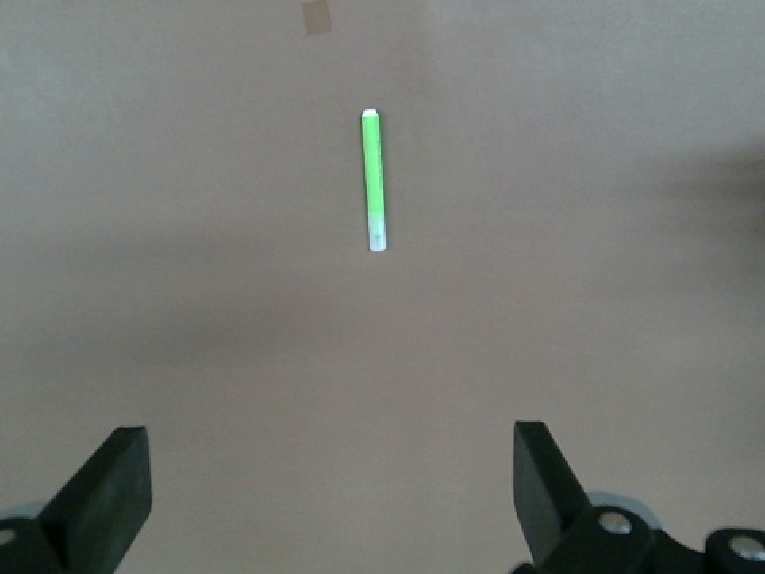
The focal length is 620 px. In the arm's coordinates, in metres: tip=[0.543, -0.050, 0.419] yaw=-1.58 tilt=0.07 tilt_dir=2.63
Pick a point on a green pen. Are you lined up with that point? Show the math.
Green pen: pixel (370, 119)
Spot straight below the gripper: (376, 203)
Offset right in the image ≈ -0.004 m
Offset up in the image ≈ 0.078 m
Image right, in the arm's axes = (cos(yaw), sin(yaw)) = (cos(-1.58), sin(-1.58)) = (-0.009, -1.000)
Image up, in the arm's axes = (-sin(yaw), cos(yaw)) = (1.000, -0.009)
Move = offset right · image right + offset up · image up = -0.004 · (-0.009, -1.000) + 0.078 · (1.000, -0.009) = (0.078, 0.003) m
New position = tip + move = (0.543, -0.050) + (0.078, 0.003) = (0.621, -0.047) m
Distance to move = √(0.078² + 0.003²) = 0.078 m
Lined up (within 0.02 m)? 0.078 ≥ 0.02, so no
